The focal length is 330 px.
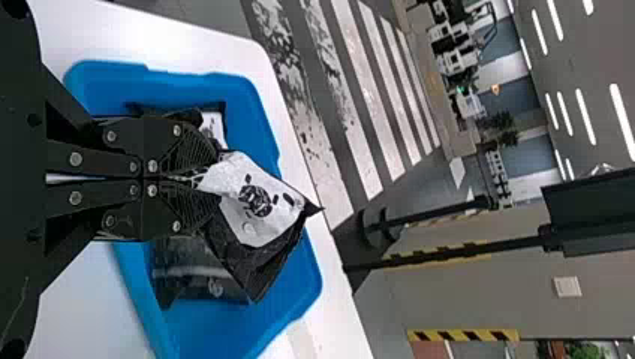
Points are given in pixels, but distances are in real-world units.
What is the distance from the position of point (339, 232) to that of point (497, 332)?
1.348 meters

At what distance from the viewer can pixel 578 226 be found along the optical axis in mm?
1335

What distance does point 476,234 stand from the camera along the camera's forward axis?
7.993 ft

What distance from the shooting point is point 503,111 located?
11612 mm

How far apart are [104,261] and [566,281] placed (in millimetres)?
2526

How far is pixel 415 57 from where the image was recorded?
253.69 inches

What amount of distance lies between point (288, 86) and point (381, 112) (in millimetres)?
1764

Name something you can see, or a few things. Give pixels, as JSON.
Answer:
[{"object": "white label", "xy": [259, 201]}]

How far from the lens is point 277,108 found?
2.015 feet

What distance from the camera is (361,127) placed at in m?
3.047

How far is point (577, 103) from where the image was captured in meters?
7.108

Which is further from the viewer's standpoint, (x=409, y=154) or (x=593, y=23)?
(x=593, y=23)

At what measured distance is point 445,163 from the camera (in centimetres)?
609.5

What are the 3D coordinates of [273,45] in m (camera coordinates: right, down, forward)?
(-0.291, -0.871, 2.115)

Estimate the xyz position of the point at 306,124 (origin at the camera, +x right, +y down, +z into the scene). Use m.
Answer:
(-0.079, -0.362, 2.198)

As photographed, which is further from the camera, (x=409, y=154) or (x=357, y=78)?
(x=409, y=154)

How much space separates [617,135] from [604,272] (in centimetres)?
490.1

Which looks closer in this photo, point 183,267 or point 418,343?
point 183,267
